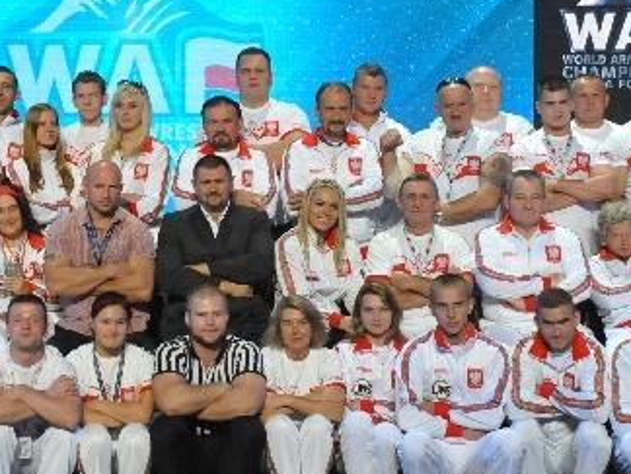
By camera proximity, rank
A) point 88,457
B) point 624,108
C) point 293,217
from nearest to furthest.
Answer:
point 88,457
point 293,217
point 624,108

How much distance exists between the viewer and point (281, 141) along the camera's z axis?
9.01 meters

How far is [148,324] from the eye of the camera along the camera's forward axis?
841 centimetres

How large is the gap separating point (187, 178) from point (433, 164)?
128cm

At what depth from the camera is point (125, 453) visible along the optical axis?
7.54 m

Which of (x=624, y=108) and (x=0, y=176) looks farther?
(x=624, y=108)

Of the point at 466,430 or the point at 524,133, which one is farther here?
the point at 524,133

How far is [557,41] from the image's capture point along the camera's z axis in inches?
415

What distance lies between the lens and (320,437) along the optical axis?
7.50 metres

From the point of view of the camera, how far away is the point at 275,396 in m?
7.71

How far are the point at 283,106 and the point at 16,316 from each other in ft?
7.34

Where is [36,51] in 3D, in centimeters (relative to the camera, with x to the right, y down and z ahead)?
(-169, -112, 1049)

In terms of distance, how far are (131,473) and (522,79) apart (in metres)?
4.14

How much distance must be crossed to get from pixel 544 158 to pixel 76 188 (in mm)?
2391

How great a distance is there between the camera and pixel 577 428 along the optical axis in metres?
7.80

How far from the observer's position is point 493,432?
772cm

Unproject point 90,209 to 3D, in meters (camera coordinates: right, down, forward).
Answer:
(-1.06, -0.13, 8.17)

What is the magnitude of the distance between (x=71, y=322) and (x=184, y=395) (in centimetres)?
86

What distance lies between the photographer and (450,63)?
1059cm

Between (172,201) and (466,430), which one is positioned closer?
(466,430)

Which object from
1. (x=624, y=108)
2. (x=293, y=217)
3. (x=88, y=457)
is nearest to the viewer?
(x=88, y=457)

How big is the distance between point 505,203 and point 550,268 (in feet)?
1.47

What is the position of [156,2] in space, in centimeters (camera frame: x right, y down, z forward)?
(-96, -142, 1053)
